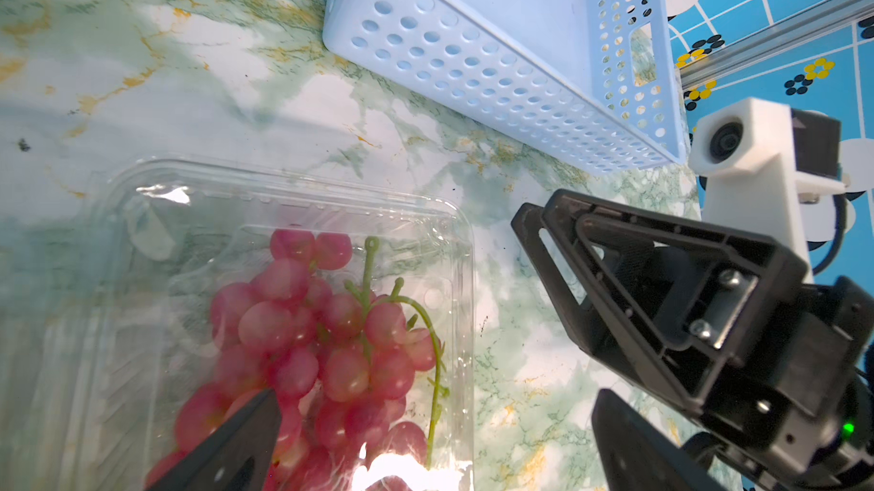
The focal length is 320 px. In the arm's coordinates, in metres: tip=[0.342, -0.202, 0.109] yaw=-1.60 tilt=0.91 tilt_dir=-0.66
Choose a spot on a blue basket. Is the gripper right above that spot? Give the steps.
Blue basket: at (536, 10)
Spot straight below the gripper: (318, 361)
Gap right in the picture ~ 0.204 m
Gap up in the picture ~ 0.312 m
Picture right, in the arm's axes = (cos(yaw), sin(yaw)) = (cos(-1.60), sin(-1.60)) = (-0.029, -1.000)
Picture up, in the arm's axes = (-sin(yaw), cos(yaw)) = (1.000, -0.029)
Move = gap right * picture right + gap up * picture up = 0.204 * (-0.029, -1.000) + 0.312 * (1.000, -0.029) = (0.306, -0.213) m
Goal = tip + move = (0.342, -0.202) + (0.306, -0.213) = (0.648, -0.415) m
Length of the move = sqrt(0.306**2 + (-0.213)**2) = 0.373 m
Lined up (within 0.02 m)? 0.373 >= 0.02, so no
